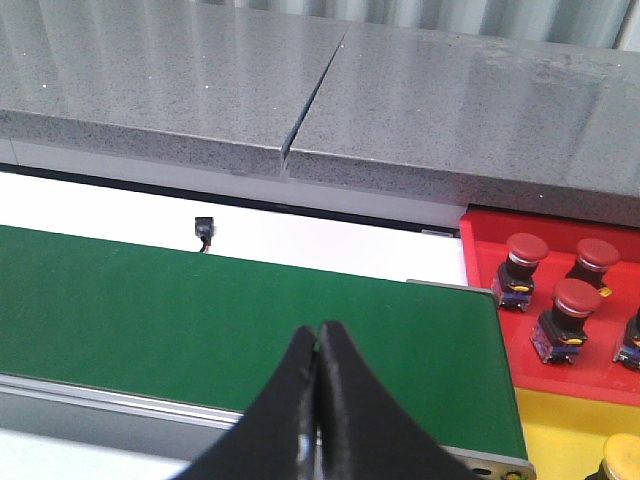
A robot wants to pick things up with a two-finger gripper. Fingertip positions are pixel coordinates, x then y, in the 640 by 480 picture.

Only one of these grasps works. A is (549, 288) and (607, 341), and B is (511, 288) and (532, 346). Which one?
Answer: A

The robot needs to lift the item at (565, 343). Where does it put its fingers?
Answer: [[531, 301], [601, 334]]

